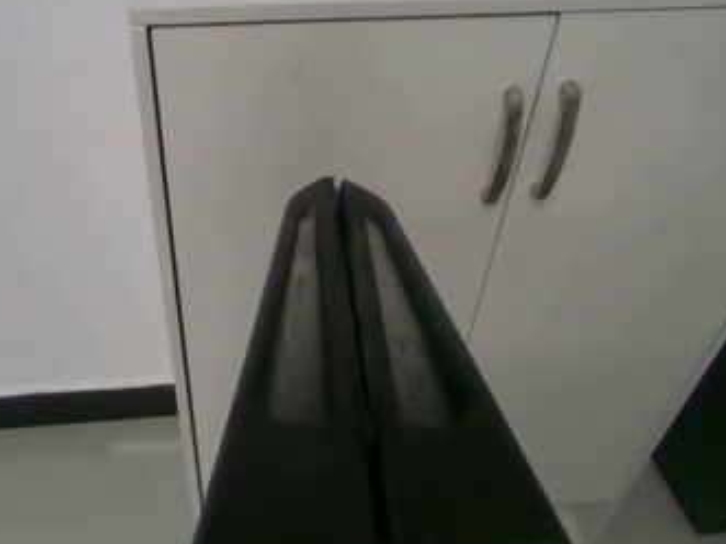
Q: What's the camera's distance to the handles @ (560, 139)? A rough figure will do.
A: Approximately 21 in
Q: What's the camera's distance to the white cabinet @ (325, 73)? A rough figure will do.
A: Approximately 18 in
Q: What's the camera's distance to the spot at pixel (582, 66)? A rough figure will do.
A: Approximately 20 in
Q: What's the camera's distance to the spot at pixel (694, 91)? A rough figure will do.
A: Approximately 21 in
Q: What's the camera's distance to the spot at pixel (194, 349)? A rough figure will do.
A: Approximately 24 in
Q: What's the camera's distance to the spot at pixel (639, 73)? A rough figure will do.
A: Approximately 20 in
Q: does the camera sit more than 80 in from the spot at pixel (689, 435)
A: No
